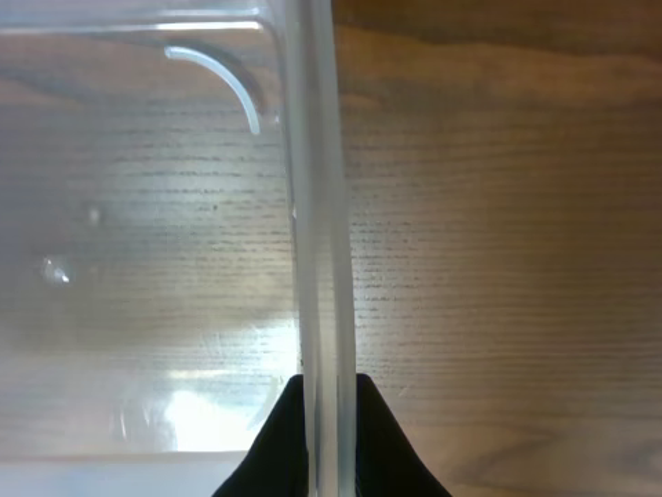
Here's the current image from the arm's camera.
Let me know the depth of the surface at (570, 465). (Unit: millimeters)
263 millimetres.

Let me know the depth of the surface at (602, 309). (Unit: millimeters)
203 millimetres.

Let me know the depth of the surface at (64, 336). (Unit: millimeters)
201 millimetres.

